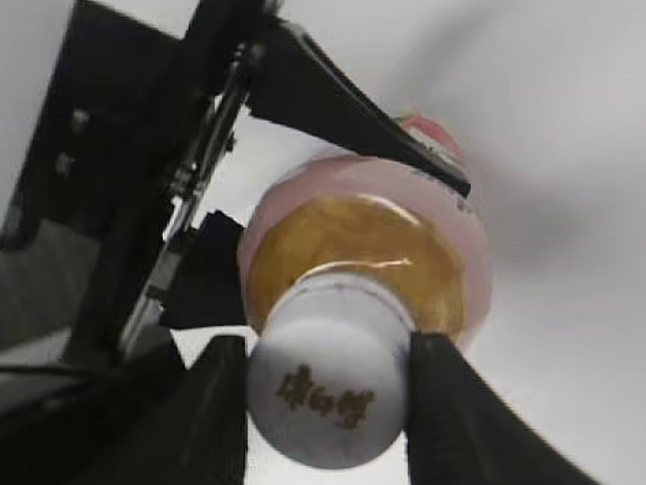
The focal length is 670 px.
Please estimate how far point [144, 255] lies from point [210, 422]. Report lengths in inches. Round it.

4in.

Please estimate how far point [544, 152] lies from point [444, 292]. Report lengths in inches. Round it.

8in.

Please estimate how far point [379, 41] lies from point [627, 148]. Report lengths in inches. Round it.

5in.

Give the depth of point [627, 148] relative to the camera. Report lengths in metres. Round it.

0.30m.

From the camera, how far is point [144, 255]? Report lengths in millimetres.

191mm.

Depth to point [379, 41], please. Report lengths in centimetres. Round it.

33cm.

